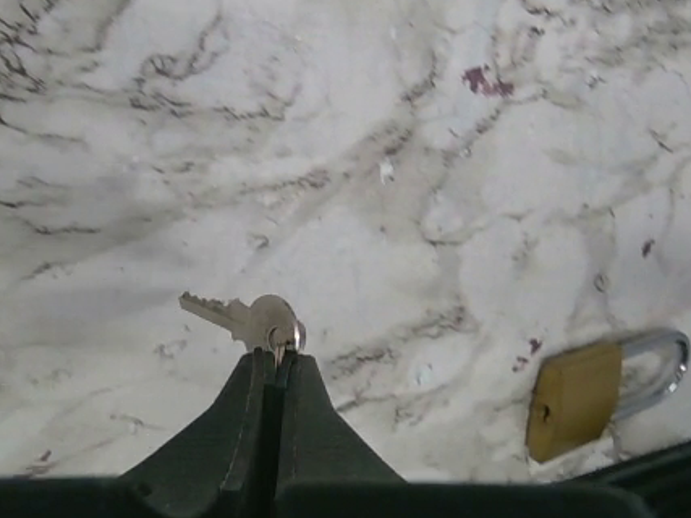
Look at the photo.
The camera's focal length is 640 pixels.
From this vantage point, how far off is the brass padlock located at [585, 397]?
0.312 metres
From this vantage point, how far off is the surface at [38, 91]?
0.160 metres
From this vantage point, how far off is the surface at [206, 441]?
0.087 metres
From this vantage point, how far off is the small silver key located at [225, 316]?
0.161 metres
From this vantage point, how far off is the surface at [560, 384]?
0.303 metres
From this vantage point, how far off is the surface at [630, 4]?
0.260 metres
